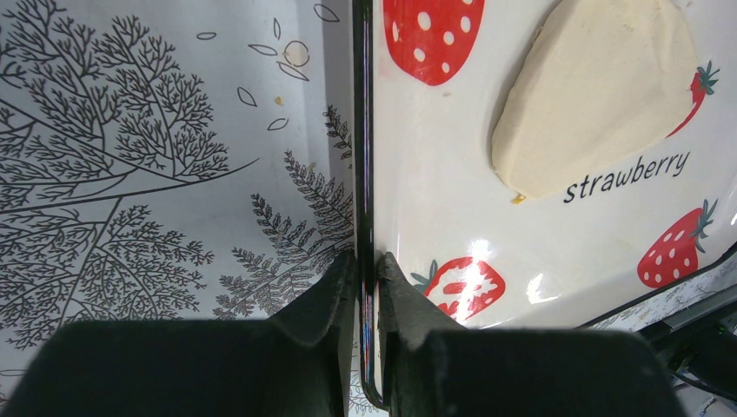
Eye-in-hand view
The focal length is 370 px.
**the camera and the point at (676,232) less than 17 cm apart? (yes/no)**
no

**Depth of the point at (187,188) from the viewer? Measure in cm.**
Approximately 11.3 cm.

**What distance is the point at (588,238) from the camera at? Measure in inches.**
Its depth is about 8.8 in.

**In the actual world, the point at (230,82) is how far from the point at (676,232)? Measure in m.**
Just about 0.322 m.

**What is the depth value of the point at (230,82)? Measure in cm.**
Close to 10.4 cm.

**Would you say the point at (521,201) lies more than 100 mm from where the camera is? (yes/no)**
yes

